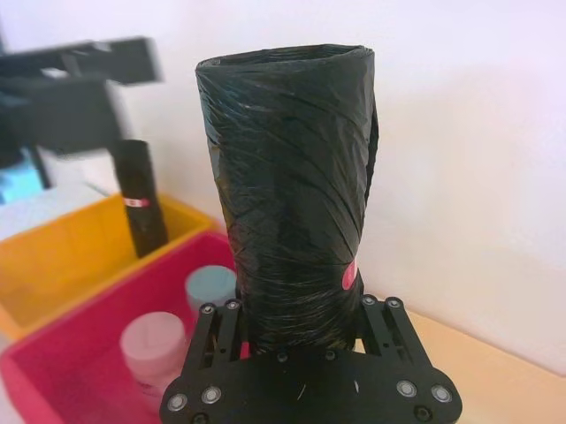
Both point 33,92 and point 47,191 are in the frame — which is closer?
point 33,92

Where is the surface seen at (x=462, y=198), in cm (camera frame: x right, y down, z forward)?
(13.5, -1.0, 26.2)

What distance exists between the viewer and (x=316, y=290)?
118 mm

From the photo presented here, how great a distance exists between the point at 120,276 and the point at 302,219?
0.325 meters

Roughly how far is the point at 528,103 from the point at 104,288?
38.5 centimetres

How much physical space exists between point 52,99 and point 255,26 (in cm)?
26.4

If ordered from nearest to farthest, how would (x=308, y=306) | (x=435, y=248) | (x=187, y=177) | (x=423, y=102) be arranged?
(x=308, y=306) < (x=423, y=102) < (x=435, y=248) < (x=187, y=177)

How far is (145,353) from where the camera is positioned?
270 mm

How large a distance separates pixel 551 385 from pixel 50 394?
16.68 inches

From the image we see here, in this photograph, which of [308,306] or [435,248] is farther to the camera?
[435,248]

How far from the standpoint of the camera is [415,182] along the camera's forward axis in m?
0.282

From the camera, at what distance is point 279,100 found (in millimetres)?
78

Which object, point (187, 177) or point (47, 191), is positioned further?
point (47, 191)

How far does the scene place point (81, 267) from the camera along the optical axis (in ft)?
1.561

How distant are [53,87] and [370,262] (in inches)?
11.81

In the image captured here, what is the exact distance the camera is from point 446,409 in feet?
0.317

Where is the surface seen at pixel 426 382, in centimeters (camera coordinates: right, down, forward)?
(4.3, 5.2, 10.5)

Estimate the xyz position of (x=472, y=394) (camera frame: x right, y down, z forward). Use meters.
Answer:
(0.165, 0.161, 0.302)

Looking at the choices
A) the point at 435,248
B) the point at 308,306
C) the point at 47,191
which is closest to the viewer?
the point at 308,306

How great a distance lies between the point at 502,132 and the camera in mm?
226

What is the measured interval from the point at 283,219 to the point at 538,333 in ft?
0.904

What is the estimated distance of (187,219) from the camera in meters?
0.476

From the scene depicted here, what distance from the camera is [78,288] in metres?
0.443
